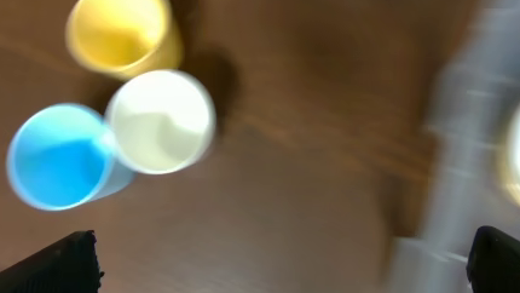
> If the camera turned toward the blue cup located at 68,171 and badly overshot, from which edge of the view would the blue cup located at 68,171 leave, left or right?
right
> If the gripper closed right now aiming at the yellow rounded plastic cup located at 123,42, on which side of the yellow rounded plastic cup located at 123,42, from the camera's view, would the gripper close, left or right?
right
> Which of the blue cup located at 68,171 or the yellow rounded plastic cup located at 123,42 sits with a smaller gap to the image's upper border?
the yellow rounded plastic cup
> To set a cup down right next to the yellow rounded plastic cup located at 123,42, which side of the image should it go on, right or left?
left
